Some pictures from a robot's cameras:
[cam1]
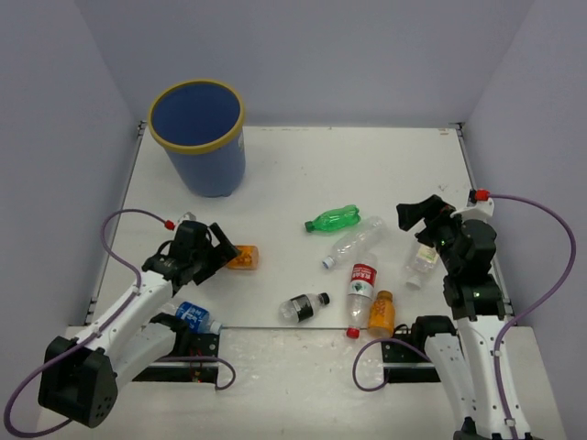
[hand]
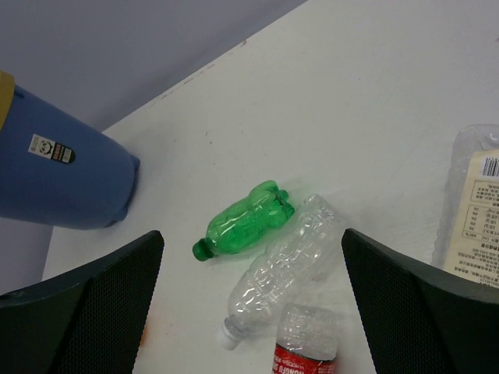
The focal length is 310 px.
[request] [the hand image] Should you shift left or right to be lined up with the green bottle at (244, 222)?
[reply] left
